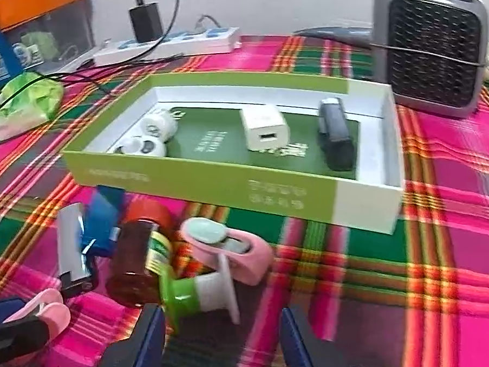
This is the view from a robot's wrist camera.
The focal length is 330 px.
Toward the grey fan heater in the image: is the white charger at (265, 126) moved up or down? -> Up
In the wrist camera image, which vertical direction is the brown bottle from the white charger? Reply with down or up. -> Down
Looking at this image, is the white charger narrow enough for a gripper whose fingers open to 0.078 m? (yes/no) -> Yes
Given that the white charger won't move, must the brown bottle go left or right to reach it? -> Right
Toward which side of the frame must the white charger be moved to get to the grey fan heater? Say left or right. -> Right
